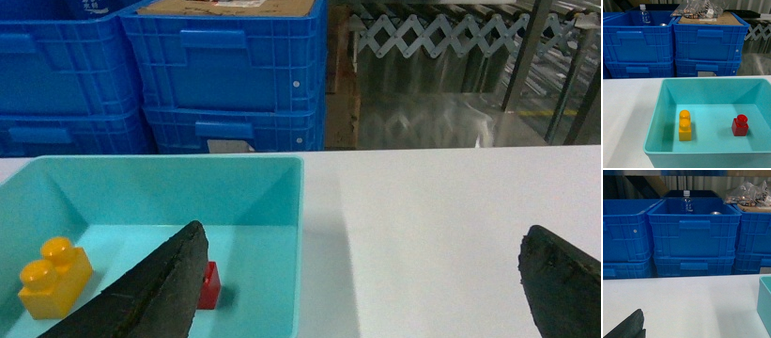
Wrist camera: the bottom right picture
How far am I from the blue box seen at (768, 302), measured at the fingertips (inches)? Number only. 12.2
